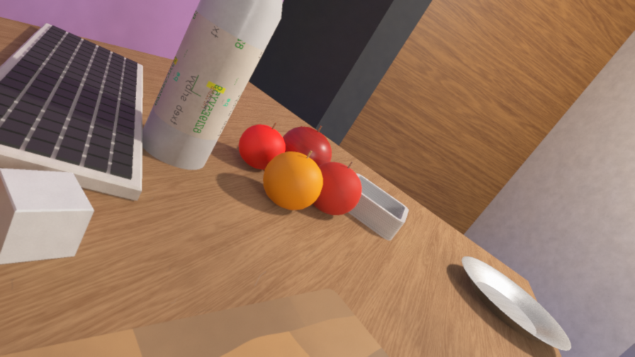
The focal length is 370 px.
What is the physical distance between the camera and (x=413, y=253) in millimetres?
572

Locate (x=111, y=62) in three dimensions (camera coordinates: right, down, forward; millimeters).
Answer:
(-283, -159, 511)

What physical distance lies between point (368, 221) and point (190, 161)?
27.7 cm

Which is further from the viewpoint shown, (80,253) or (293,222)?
(293,222)

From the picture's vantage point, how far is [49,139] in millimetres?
293

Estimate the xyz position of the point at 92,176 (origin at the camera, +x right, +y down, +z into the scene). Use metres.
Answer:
(-0.174, -0.002, 0.289)

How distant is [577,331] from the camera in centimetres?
226.1

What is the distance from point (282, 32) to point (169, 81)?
0.855 meters

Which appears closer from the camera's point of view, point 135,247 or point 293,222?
point 135,247

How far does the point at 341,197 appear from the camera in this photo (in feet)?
1.570

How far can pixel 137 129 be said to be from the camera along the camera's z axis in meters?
0.392

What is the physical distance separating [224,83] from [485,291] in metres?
0.501

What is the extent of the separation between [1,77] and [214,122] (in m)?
0.188

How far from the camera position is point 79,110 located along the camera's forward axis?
35.5cm

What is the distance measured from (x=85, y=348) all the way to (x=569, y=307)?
2.860 metres

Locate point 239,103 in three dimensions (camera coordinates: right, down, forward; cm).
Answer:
(-15.9, -15.3, 76.2)

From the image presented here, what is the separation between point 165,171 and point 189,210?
63mm

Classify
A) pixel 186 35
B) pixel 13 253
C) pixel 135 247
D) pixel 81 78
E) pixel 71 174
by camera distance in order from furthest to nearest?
pixel 81 78, pixel 186 35, pixel 135 247, pixel 71 174, pixel 13 253

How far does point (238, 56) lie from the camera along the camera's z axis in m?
0.363

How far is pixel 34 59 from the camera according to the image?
0.394m

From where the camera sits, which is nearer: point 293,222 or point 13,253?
point 13,253

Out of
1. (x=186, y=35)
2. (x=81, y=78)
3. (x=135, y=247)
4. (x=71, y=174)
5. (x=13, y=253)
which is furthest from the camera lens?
(x=81, y=78)

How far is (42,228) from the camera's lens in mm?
207
